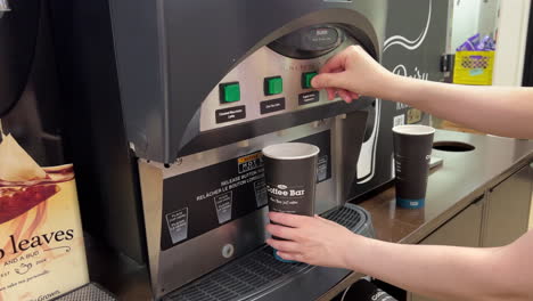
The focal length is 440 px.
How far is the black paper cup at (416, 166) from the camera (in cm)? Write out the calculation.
Opposite edges: (413, 124), (413, 208)
Physical size ≈ 19.3 cm
Apparent size = 208 − 124 = 84 px
Distance = focal length × physical size ÷ apparent size = 440 × 19.3 ÷ 84 = 101.1 cm
